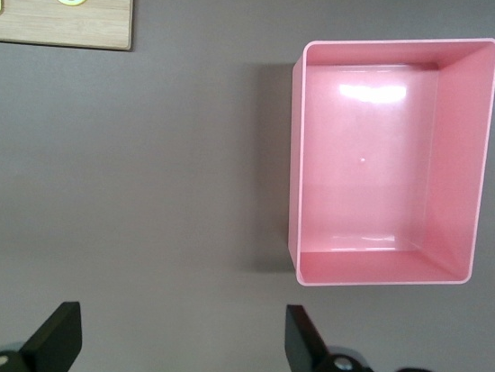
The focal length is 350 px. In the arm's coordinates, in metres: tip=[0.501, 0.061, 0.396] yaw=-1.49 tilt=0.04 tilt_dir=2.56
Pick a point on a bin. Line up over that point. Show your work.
Bin: at (295, 160)
Where the gripper would land: (206, 184)
Offset right in the picture ~ 0.129 m
Offset up in the picture ~ 0.042 m
Picture right, in the arm's axes = (cos(yaw), sin(yaw)) = (cos(-1.49), sin(-1.49)) = (0.081, -0.997)
Picture up, in the arm's axes = (-sin(yaw), cos(yaw)) = (0.997, 0.081)
Move = offset right * picture right + offset up * picture up = 0.129 * (0.081, -0.997) + 0.042 * (0.997, 0.081) = (0.052, -0.125) m
New position = tip + move = (0.501, 0.061) + (0.052, -0.125) = (0.553, -0.064) m
Distance to move = sqrt(0.052**2 + (-0.125)**2) = 0.135 m
Lined up already (within 0.02 m)? 0.135 >= 0.02, so no
